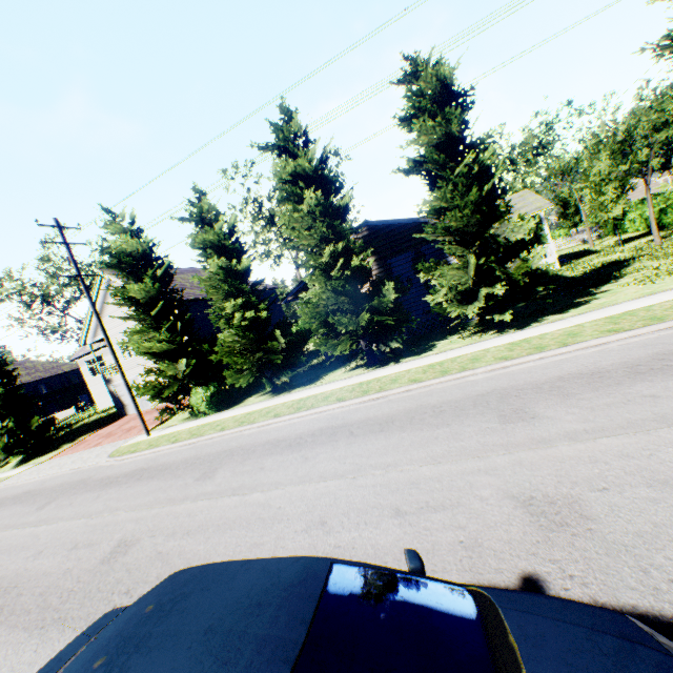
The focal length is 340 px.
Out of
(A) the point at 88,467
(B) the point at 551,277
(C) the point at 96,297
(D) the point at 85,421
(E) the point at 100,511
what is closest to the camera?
(E) the point at 100,511

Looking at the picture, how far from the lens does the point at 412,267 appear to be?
17641 millimetres

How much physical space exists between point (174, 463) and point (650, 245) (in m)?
27.9

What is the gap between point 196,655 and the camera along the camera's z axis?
1.86m

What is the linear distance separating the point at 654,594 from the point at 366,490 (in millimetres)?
3758

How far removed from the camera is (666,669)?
170cm

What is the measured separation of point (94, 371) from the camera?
3747 cm

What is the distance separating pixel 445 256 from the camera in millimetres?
17031

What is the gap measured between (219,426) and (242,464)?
5.54 m

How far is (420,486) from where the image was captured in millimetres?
5441

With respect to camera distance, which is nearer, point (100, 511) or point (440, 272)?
point (100, 511)

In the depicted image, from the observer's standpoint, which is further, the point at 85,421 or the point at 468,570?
the point at 85,421

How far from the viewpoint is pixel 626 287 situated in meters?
12.9

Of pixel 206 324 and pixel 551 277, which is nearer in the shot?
pixel 551 277

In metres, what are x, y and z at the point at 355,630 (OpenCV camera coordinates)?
(0.11, 1.66, 1.90)

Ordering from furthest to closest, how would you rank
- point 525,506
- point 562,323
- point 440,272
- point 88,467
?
point 88,467 → point 440,272 → point 562,323 → point 525,506

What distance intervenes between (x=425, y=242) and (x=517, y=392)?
11.5 meters

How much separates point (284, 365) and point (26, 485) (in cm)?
1444

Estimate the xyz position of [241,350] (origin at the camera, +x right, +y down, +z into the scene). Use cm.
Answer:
(-492, 73, 1739)

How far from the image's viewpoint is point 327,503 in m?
5.93

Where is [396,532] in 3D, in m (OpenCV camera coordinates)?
(0.83, 2.70, 4.62)

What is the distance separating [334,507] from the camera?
5723 mm

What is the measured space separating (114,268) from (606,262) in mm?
27956
